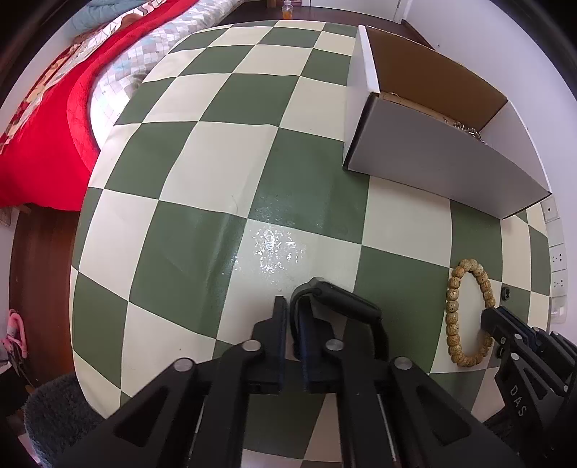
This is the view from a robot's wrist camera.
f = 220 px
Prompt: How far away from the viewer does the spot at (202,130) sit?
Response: About 6.1 in

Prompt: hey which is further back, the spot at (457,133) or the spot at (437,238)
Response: The spot at (437,238)

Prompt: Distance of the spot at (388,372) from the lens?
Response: About 2.6 in

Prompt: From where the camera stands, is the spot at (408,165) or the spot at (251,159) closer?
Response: The spot at (408,165)

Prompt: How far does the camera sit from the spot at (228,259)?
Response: About 5.1 in

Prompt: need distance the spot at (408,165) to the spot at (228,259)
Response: About 5.1 in

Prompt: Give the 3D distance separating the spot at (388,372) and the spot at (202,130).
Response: About 7.8 in

